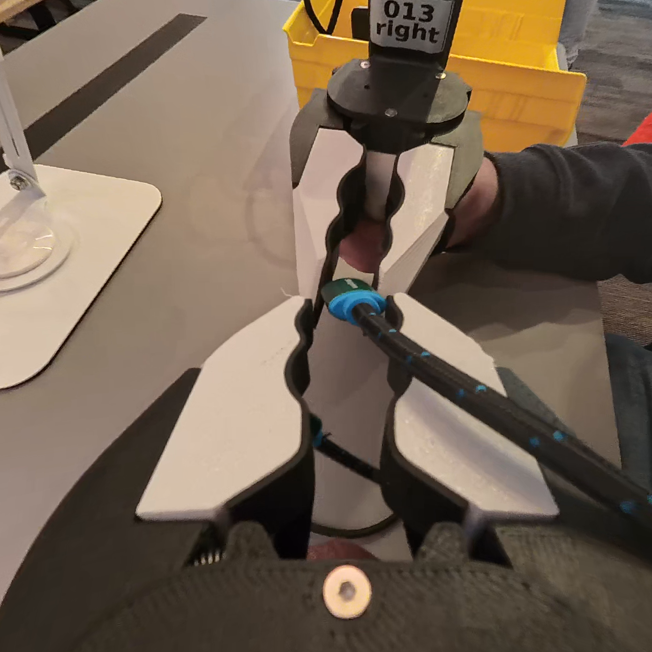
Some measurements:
real distance the surface at (498, 144) to the grey table at (143, 133) - 15.5 inches
distance camera to the surface at (511, 228) - 11.3 inches
the surface at (136, 499) range from camera - 2.6 inches
3D dist the surface at (626, 287) to the yellow bin at (508, 84) - 48.1 inches
which nearer the yellow bin at (508, 84) vs the grey table at (143, 133) - the yellow bin
the surface at (136, 499)–the surface at (528, 512) distance - 2.6 inches
